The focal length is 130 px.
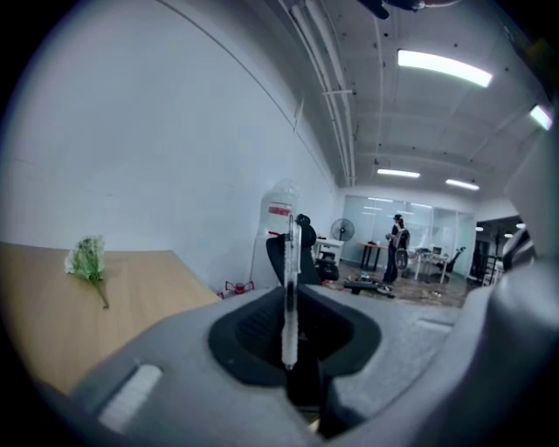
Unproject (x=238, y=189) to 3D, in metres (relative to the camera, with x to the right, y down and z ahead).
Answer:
(-0.332, -0.227, 0.906)

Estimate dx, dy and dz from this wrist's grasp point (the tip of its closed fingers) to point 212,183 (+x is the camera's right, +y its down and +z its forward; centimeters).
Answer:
(-44.6, -28.2, 61.6)

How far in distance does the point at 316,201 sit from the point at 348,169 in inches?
65.24

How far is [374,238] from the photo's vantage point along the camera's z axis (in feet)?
12.71

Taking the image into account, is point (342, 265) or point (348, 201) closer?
point (342, 265)

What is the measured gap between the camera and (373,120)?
7.463ft

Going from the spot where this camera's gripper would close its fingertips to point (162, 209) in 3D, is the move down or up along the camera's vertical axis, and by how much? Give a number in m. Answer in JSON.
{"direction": "up", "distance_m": 0.113}

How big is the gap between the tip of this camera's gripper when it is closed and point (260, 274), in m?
1.08

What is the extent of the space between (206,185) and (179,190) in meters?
0.16

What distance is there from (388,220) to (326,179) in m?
2.76

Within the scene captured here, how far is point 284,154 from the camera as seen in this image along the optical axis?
1.33 m

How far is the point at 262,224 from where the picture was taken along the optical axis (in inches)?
45.29

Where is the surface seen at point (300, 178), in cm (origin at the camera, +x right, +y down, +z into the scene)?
(20.2, -58.2, 173.7)

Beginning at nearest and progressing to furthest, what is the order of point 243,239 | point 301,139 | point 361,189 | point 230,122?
point 230,122, point 243,239, point 301,139, point 361,189

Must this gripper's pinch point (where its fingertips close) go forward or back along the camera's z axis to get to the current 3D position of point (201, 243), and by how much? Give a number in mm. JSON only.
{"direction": "forward", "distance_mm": 602}

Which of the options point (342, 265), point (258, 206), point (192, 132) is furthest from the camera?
point (342, 265)

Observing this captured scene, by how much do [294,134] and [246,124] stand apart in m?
0.80

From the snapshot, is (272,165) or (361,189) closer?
(272,165)

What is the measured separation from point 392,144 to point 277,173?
153.96 inches

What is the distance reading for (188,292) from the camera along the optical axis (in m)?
0.30

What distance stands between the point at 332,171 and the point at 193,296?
381.7cm

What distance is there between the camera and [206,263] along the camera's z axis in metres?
0.75

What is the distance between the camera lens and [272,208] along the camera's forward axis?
1.11 m

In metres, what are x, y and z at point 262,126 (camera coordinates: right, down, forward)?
(-0.193, -0.814, 0.977)

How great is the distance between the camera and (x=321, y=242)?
2378 mm

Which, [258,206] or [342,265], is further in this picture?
[342,265]

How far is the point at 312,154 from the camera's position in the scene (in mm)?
1974
